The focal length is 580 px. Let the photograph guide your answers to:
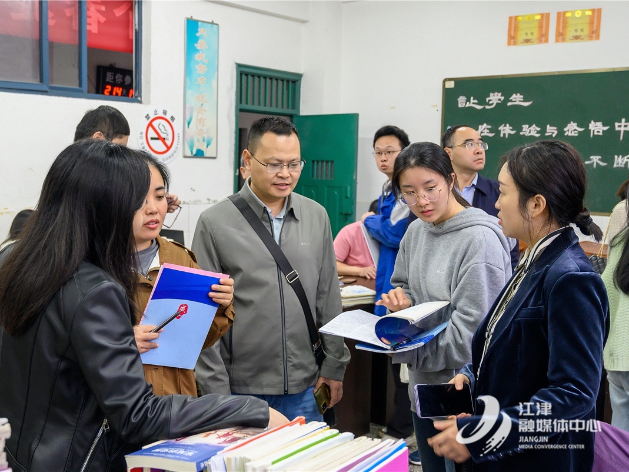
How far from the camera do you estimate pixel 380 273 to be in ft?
10.2

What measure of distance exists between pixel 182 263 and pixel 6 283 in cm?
66

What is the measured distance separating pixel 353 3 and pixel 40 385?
6.05 metres

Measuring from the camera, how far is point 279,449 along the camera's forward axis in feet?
3.18

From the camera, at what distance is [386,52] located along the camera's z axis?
20.1ft

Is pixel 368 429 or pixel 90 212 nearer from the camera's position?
pixel 90 212

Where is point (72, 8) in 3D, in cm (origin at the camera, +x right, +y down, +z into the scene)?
(-196, -185, 469)

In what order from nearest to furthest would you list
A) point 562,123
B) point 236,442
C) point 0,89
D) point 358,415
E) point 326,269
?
1. point 236,442
2. point 326,269
3. point 358,415
4. point 0,89
5. point 562,123

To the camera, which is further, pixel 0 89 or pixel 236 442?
pixel 0 89

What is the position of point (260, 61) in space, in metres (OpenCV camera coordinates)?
(-0.56, -1.81, 6.00)

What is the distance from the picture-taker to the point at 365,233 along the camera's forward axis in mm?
3331

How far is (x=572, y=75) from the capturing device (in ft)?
16.1

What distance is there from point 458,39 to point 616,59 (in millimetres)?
1460

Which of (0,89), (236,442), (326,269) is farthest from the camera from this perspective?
(0,89)

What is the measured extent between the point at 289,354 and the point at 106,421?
3.00 feet

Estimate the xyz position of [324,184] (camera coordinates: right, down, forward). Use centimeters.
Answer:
(11, -57, 637)

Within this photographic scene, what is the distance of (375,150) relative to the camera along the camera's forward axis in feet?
13.6

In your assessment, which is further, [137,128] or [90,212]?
[137,128]

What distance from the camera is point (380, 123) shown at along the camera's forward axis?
621cm

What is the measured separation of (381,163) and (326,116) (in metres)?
2.33

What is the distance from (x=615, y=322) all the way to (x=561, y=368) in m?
1.17

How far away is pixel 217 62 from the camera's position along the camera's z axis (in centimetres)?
558

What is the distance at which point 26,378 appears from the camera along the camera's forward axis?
112 cm
